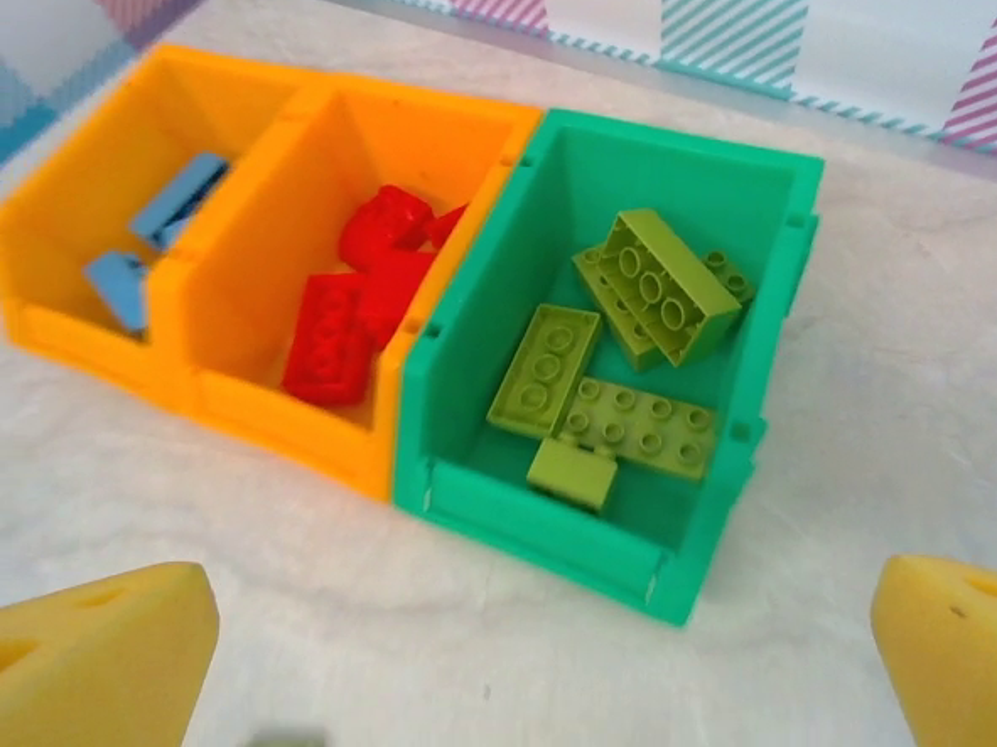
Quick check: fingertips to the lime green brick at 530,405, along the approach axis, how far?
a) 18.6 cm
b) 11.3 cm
a) 18.6 cm
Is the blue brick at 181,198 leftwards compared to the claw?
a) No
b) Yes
b) Yes
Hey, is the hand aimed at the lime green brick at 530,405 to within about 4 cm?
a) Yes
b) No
b) No
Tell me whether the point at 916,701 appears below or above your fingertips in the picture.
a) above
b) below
b) below
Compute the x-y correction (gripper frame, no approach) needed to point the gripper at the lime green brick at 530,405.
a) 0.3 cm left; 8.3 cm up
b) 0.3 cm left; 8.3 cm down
b) 0.3 cm left; 8.3 cm down
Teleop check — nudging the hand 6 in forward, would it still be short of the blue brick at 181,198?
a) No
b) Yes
b) Yes
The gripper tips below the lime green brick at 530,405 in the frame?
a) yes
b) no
a) yes
